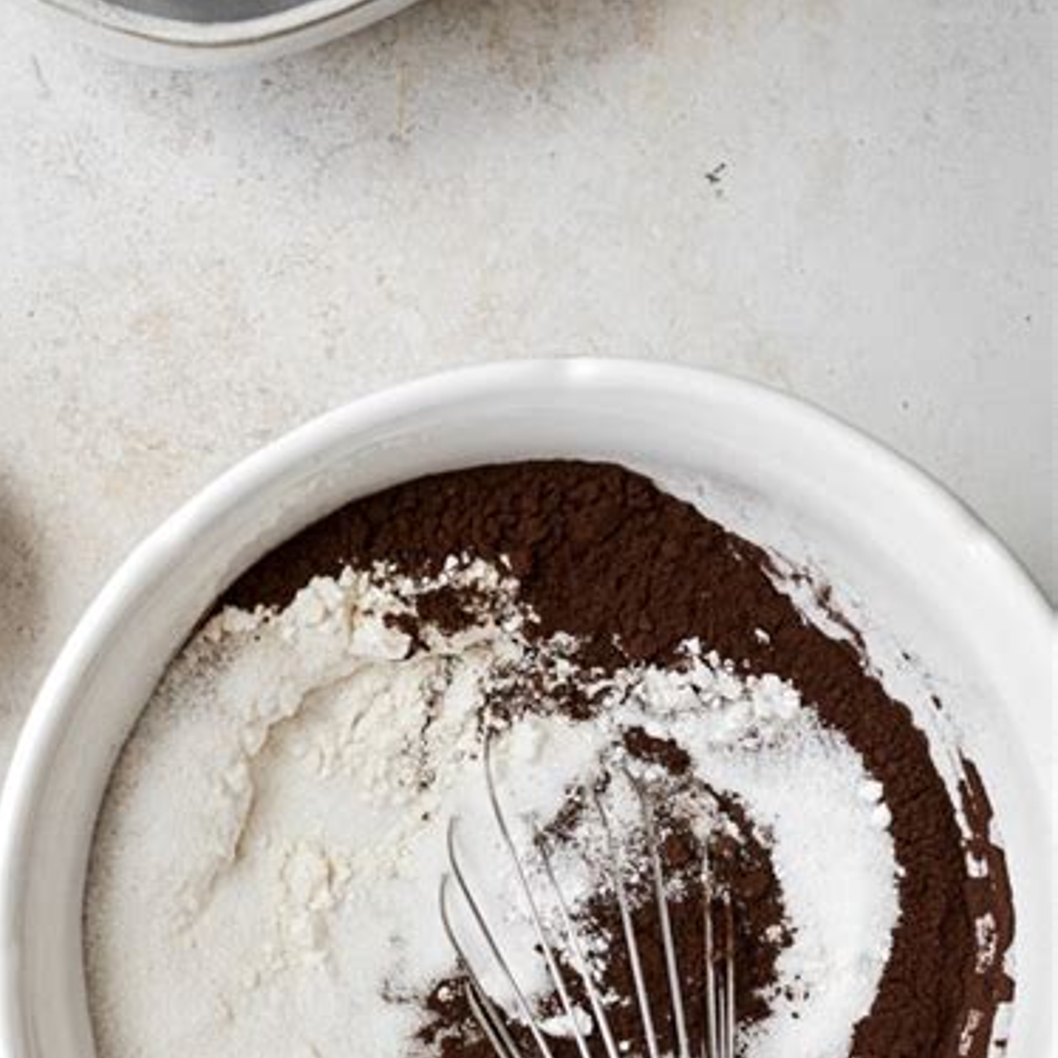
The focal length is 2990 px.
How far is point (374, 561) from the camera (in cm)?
61.9
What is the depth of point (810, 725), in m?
0.619
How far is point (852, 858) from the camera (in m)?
0.618
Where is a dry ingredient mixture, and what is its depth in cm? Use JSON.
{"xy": [343, 886], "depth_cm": 62.8}
